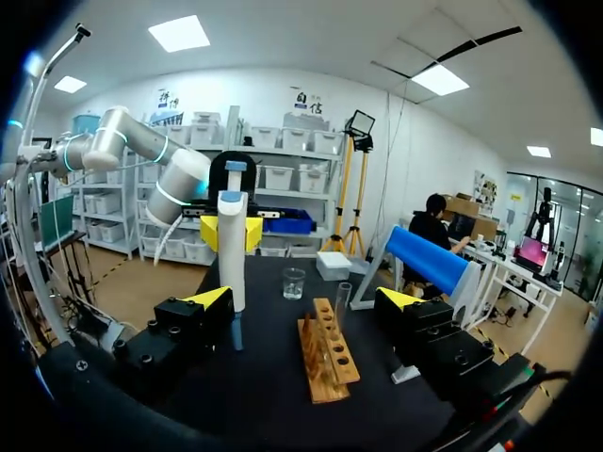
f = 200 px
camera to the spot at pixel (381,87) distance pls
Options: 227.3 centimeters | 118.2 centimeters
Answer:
227.3 centimeters
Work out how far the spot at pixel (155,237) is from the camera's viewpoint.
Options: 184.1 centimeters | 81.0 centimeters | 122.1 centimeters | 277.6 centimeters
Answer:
184.1 centimeters
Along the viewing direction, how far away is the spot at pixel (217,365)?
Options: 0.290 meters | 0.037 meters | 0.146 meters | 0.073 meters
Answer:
0.290 meters
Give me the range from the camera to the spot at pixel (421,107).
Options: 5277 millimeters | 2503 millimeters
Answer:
2503 millimeters
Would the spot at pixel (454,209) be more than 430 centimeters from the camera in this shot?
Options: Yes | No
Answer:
No
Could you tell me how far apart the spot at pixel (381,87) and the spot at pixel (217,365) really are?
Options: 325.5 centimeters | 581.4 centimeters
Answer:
325.5 centimeters
